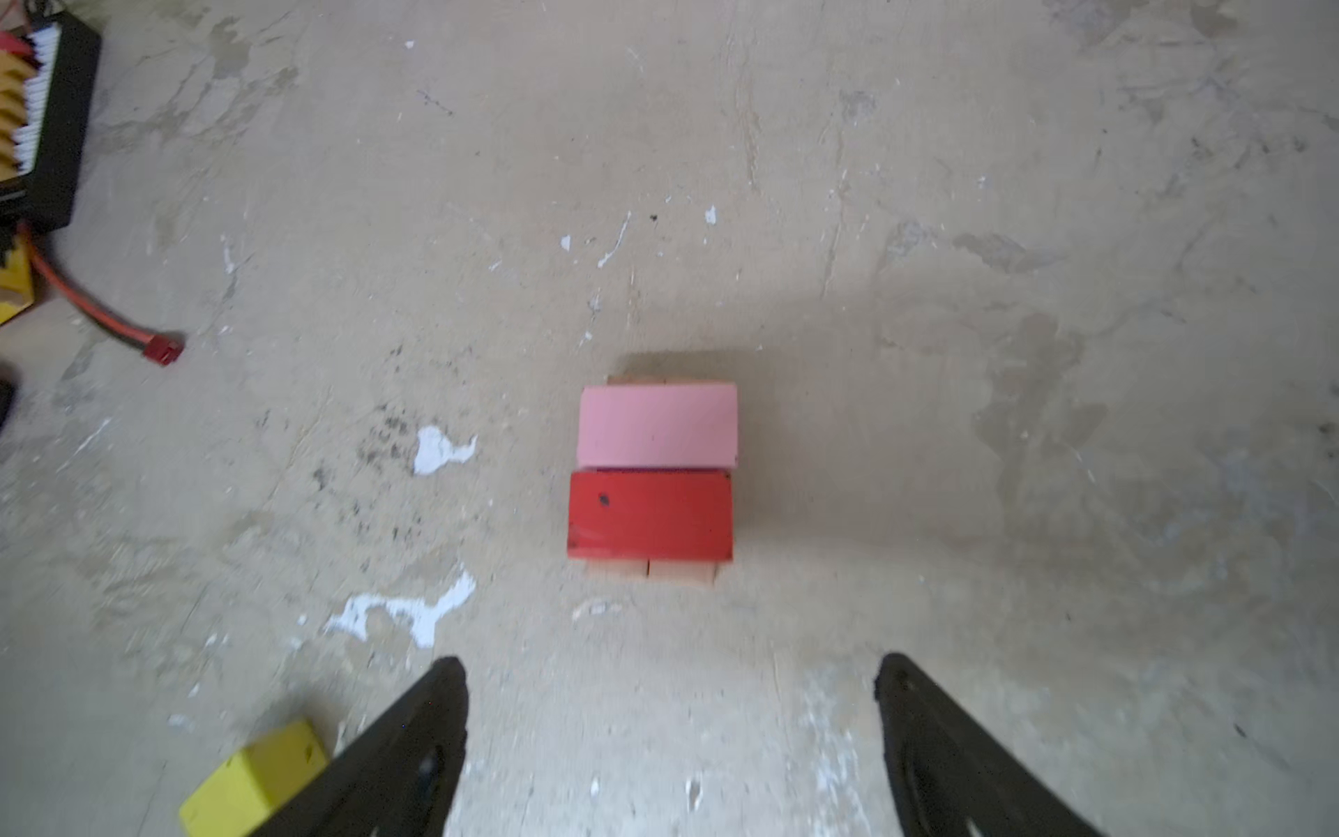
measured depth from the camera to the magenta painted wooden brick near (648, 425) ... 17.6 cm
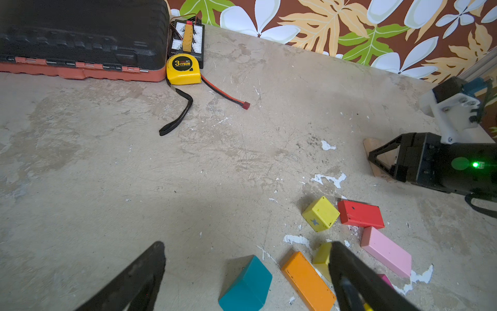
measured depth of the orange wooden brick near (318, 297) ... 18.9 cm
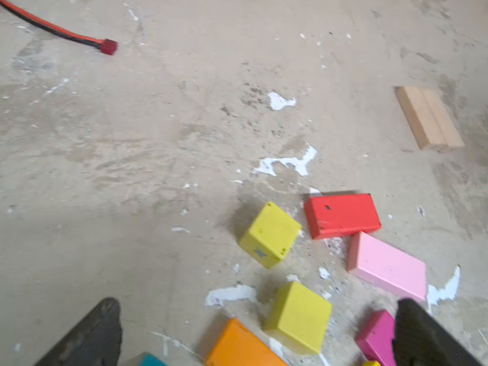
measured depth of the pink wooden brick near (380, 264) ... 25.5 cm
